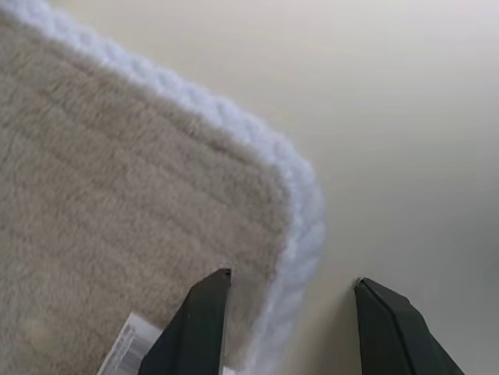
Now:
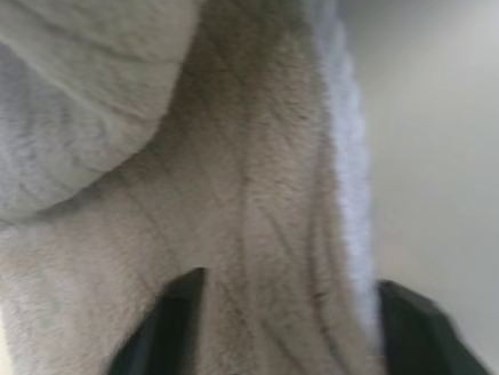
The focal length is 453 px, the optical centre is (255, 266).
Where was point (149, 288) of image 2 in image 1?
out of view
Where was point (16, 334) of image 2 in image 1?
out of view
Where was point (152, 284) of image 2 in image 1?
out of view
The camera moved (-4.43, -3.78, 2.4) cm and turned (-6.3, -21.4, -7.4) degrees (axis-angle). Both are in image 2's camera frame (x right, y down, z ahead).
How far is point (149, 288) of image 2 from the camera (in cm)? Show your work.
Same point in image 1: out of view, so can't triangulate
Depth ≈ 13.8 cm
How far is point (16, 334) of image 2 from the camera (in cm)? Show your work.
Same point in image 1: out of view, so can't triangulate
Depth ≈ 15.5 cm
